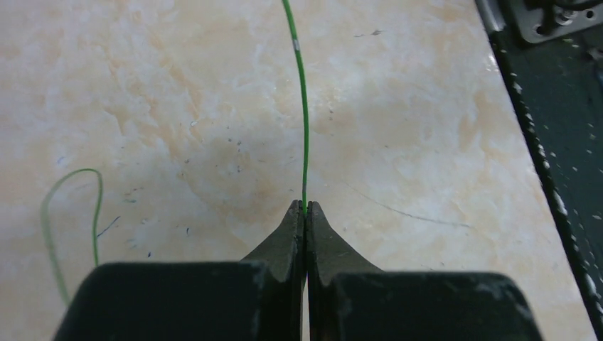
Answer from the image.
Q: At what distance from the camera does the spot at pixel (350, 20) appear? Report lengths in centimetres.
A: 24.9cm
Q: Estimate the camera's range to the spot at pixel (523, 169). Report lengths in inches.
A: 9.4in
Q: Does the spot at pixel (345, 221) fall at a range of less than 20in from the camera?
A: yes
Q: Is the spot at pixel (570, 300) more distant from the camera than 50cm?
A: no
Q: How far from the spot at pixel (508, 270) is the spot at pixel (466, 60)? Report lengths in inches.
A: 6.6in
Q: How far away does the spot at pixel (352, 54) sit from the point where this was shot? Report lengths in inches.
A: 9.7in
